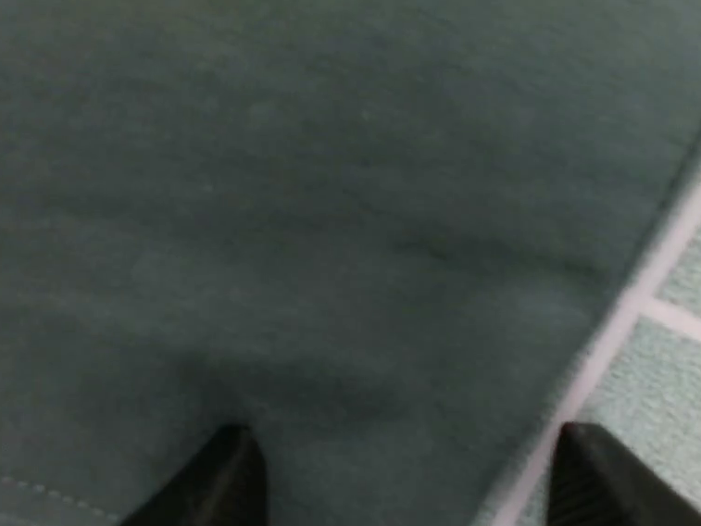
Compute the depth of the spot at 431,436 in camera coordinates. Roughly is fine.
Around 4 inches.

Quick sanity check: the spot at 15,501 more than 3.2 inches out from the camera? Answer yes or no.
Yes.

I'd like the distance from the camera to the spot at 284,258. Roughly is fine.
Around 4 inches.

